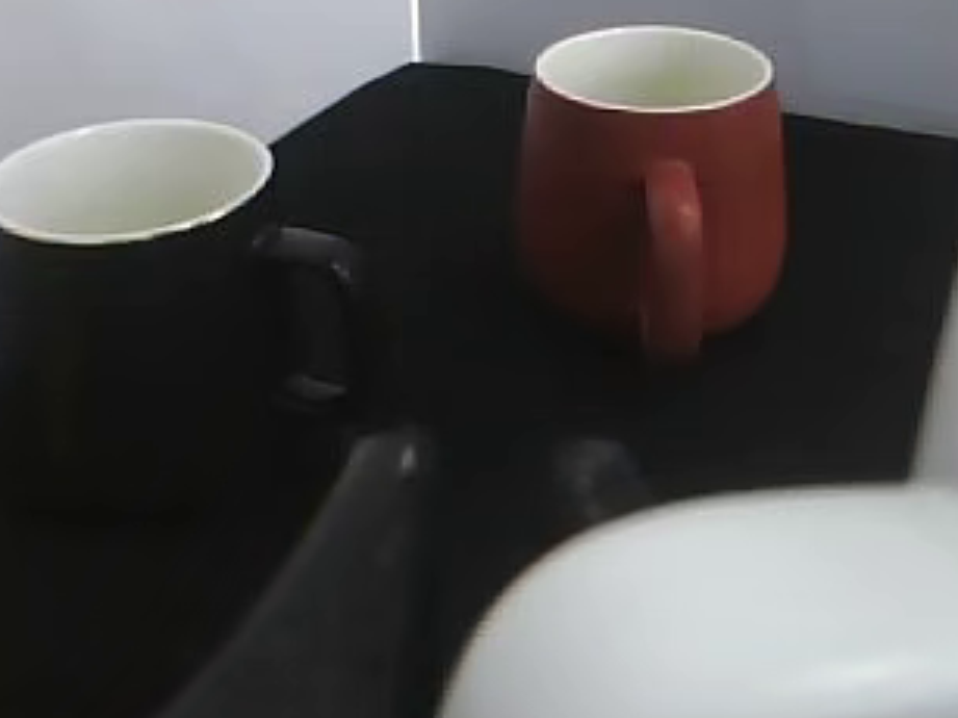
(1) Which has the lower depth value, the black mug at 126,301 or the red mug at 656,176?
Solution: The black mug.
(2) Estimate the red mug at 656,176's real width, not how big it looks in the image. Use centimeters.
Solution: 8.5cm.
